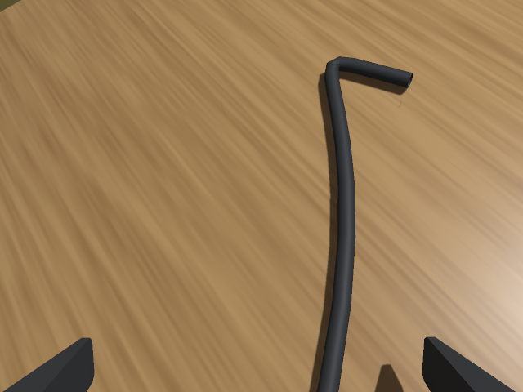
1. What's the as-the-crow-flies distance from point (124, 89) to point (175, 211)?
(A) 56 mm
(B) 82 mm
B
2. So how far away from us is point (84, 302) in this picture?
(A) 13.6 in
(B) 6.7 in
B
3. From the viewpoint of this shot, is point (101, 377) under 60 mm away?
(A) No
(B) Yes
A
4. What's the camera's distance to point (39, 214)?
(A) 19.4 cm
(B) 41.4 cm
A
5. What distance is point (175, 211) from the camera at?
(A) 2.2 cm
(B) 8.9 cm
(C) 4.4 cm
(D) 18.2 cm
D
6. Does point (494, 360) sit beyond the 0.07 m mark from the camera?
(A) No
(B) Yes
B
